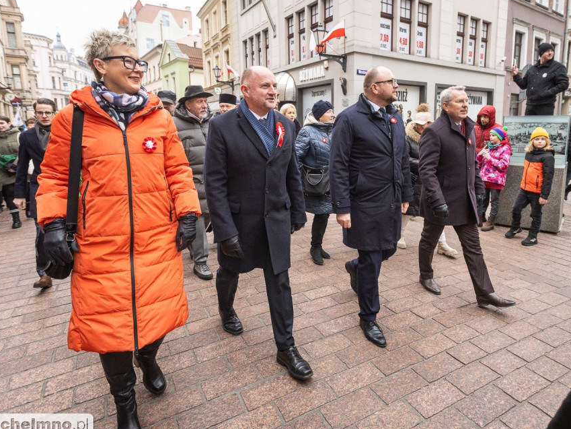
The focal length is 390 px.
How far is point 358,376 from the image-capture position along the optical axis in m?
2.80

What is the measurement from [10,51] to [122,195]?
5556 centimetres

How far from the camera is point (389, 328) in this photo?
347cm

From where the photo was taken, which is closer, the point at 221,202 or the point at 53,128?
the point at 53,128

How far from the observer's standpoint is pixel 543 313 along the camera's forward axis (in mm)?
3645

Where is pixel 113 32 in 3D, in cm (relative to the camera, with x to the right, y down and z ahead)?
(-97, -103, 228)

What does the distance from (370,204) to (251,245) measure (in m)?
1.08

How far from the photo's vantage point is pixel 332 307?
154 inches

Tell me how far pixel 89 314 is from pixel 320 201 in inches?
141

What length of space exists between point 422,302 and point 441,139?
1.64 m

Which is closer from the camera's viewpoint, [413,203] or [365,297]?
[365,297]

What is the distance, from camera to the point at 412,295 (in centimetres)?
411

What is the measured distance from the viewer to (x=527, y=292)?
163 inches

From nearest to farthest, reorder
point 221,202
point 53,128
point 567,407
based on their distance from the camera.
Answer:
point 567,407, point 53,128, point 221,202

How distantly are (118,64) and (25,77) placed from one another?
59272 mm

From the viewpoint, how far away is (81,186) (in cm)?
214

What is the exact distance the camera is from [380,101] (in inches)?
132

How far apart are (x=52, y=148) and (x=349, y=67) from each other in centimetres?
1470

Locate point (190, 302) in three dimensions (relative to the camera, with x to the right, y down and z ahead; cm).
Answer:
(-98, 91, 414)

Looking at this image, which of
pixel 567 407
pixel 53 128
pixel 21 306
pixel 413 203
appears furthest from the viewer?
pixel 413 203

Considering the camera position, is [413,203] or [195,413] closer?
[195,413]

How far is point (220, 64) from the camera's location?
28.7 metres

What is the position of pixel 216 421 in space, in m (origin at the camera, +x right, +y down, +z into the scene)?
(-0.42, 1.25, 2.42)
